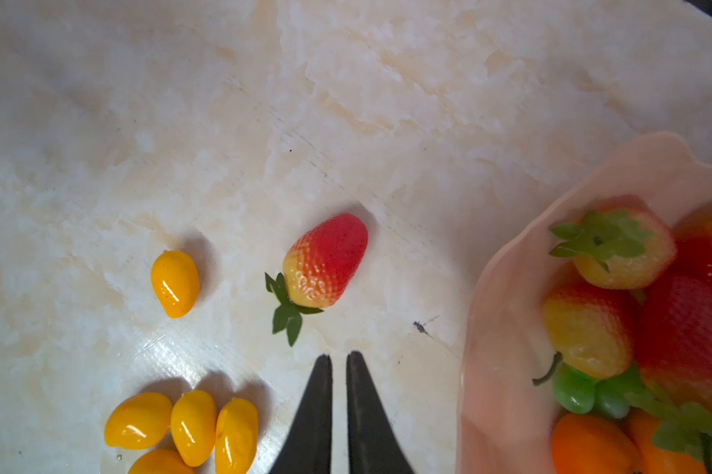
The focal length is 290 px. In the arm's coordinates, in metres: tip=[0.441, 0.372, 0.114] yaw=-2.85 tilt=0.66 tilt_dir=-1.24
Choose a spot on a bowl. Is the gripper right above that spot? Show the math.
Bowl: at (653, 172)
Going straight down, the gripper lands at: (345, 322)
Gap right in the image ≈ 0.153 m
Gap up in the image ≈ 0.077 m
Image right, in the arm's axes = (cos(yaw), sin(yaw)) = (cos(-2.85), sin(-2.85)) = (-0.958, -0.287)
Image up, in the arm's axes = (-sin(yaw), cos(yaw)) = (0.287, -0.958)
Move = gap right × image right + gap up × image up = 0.153 × (-0.958, -0.287) + 0.077 × (0.287, -0.958) = (-0.124, -0.118) m
Target = tip + move = (0.441, 0.372) + (-0.124, -0.118) = (0.317, 0.254) m
Distance to move = √((-0.124)² + (-0.118)²) = 0.171 m
Lined up (within 0.02 m)? 0.171 ≥ 0.02, so no
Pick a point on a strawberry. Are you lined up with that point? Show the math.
Strawberry: at (621, 248)
Going straight down, the gripper lands at: (345, 322)
Gap right in the image ≈ 0.127 m
Gap up in the image ≈ 0.042 m
Image right, in the arm's axes = (cos(yaw), sin(yaw)) = (cos(-2.85), sin(-2.85)) = (-0.958, -0.287)
Image up, in the arm's axes = (-sin(yaw), cos(yaw)) = (0.287, -0.958)
Move = gap right × image right + gap up × image up = 0.127 × (-0.958, -0.287) + 0.042 × (0.287, -0.958) = (-0.110, -0.077) m
Target = tip + move = (0.441, 0.372) + (-0.110, -0.077) = (0.331, 0.295) m
Distance to move = √((-0.110)² + (-0.077)²) = 0.134 m
Lined up (within 0.02 m)? 0.134 ≥ 0.02, so no
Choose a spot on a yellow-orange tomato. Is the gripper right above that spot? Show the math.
Yellow-orange tomato: at (174, 275)
Going straight down, the gripper lands at: (345, 322)
Gap right in the image ≈ -0.105 m
Gap up in the image ≈ 0.027 m
Image right, in the arm's axes = (cos(yaw), sin(yaw)) = (cos(-2.85), sin(-2.85)) = (-0.958, -0.287)
Image up, in the arm's axes = (-sin(yaw), cos(yaw)) = (0.287, -0.958)
Move = gap right × image right + gap up × image up = -0.105 × (-0.958, -0.287) + 0.027 × (0.287, -0.958) = (0.108, 0.004) m
Target = tip + move = (0.441, 0.372) + (0.108, 0.004) = (0.549, 0.376) m
Distance to move = √(0.108² + 0.004²) = 0.108 m
Lined up (within 0.02 m)? 0.108 ≥ 0.02, so no
